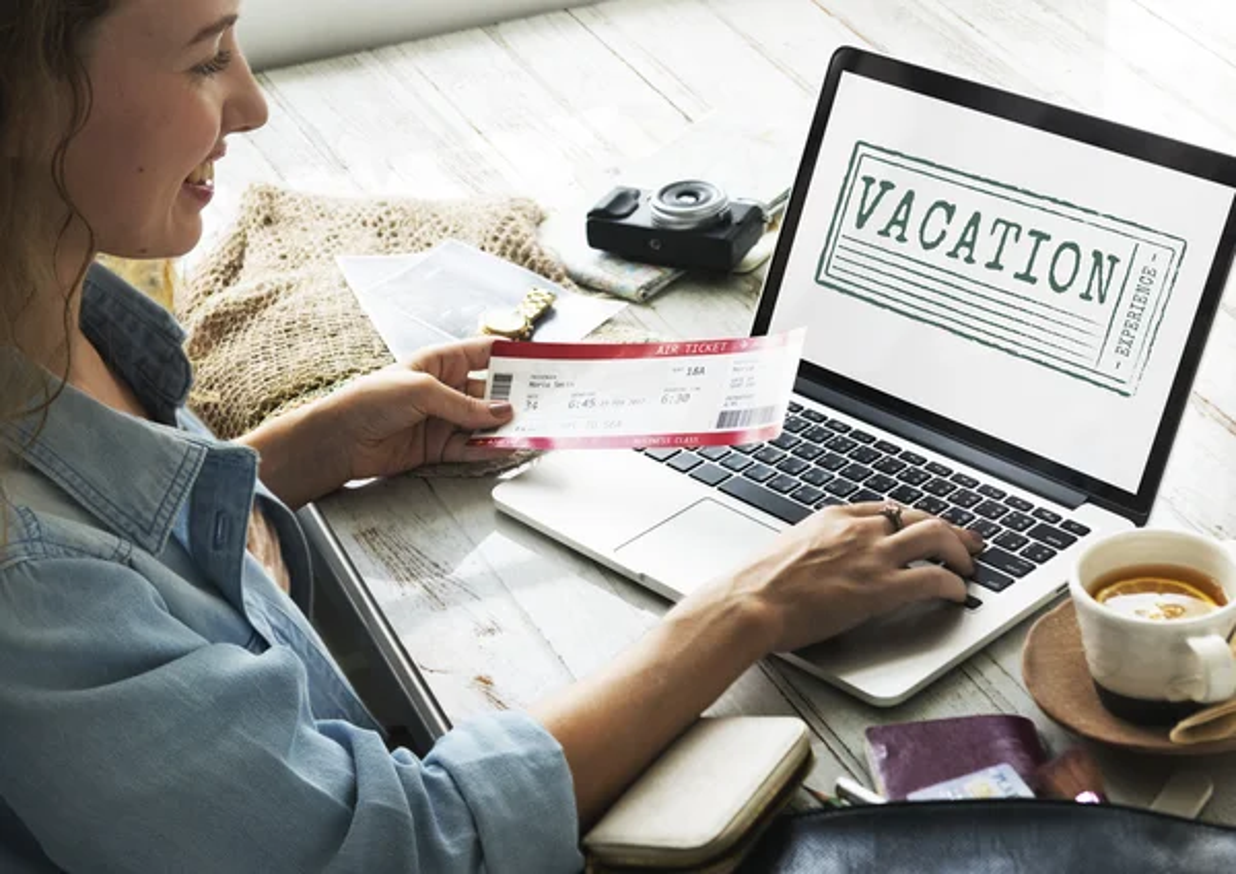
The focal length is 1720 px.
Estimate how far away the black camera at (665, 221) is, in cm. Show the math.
Opposite edges: (589, 210), (759, 241)
True span ≈ 15.6 cm
Apparent span = √((759 - 589)² + (241 - 210)²) = 173 px
Distance from the camera = focal length · true span / apparent span = 1720 · 15.6 / 173 = 155.1 cm
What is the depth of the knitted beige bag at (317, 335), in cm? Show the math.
Opposite edges: (191, 362), (538, 205)
True span ≈ 34.3 cm
Apparent span = √((538 - 191)² + (362 - 205)²) = 381 px
Distance from the camera = focal length · true span / apparent span = 1720 · 34.3 / 381 = 154.8 cm
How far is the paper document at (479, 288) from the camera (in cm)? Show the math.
Opposite edges: (375, 330), (625, 304)
True span ≈ 22.2 cm
Apparent span = √((625 - 375)² + (330 - 304)²) = 251 px
Distance from the camera = focal length · true span / apparent span = 1720 · 22.2 / 251 = 152.1 cm
